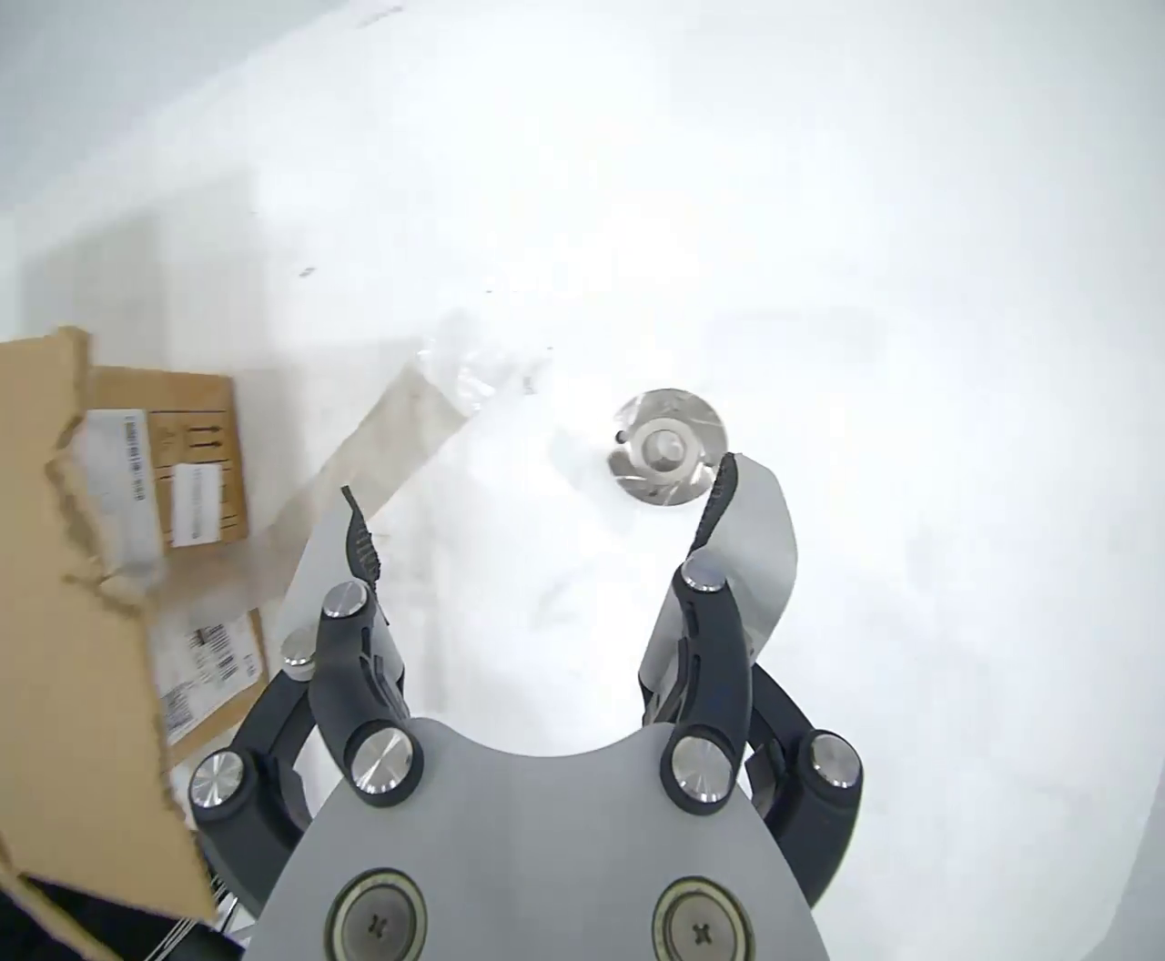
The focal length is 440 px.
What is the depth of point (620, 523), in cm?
22.8
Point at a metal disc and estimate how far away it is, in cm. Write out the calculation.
Pixel: (669, 435)
Endpoints: (657, 504), (679, 389)
Apparent size = √((679 − 657)² + (504 − 389)²) = 117 px
Physical size ≈ 5.7 cm
Depth = focal length × physical size ÷ apparent size = 440 × 5.7 ÷ 117 = 21.4 cm
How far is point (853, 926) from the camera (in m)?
0.216
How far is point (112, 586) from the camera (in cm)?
13.7
